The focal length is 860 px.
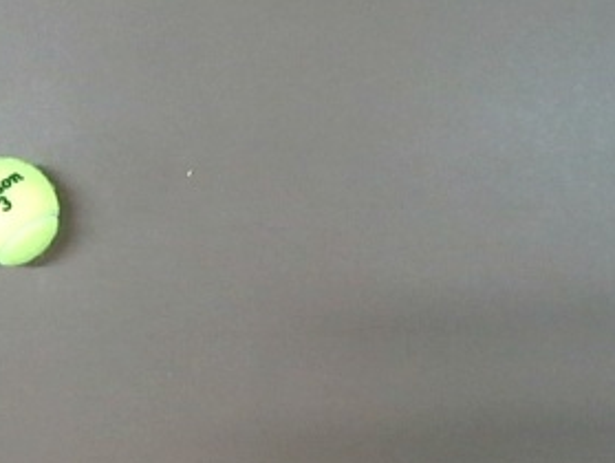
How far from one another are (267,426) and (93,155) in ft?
0.726

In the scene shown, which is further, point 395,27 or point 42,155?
point 395,27

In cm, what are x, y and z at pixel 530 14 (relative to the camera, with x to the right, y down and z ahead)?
(14.3, -14.0, 61.9)

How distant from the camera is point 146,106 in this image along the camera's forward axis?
576 mm

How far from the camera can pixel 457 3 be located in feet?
2.003

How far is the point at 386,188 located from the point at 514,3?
5.71 inches

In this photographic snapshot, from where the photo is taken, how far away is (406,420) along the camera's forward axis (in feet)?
1.993

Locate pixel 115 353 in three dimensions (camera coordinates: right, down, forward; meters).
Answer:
(-0.132, 0.084, 0.573)

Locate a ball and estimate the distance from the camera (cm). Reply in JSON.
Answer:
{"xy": [5, 210], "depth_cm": 50.2}

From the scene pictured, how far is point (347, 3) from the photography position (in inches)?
23.55

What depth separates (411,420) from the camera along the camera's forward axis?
0.608 metres

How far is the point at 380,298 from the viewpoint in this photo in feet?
1.981

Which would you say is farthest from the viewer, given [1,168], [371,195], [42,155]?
[371,195]

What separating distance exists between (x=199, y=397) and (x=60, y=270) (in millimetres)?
130

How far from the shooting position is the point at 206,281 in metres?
0.583

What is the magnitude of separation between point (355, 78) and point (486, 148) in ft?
0.329

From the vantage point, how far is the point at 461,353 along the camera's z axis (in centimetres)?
61.3
